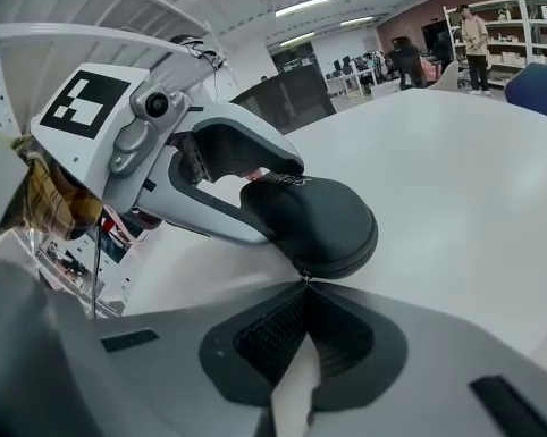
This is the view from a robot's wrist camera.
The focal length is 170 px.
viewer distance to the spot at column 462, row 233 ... 4 inches
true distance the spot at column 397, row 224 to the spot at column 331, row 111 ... 29 inches
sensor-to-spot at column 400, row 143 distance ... 8 inches
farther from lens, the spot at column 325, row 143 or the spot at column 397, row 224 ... the spot at column 325, row 143
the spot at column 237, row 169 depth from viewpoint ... 7 inches
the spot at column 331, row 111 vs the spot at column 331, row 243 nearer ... the spot at column 331, row 243
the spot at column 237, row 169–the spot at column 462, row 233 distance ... 9 inches
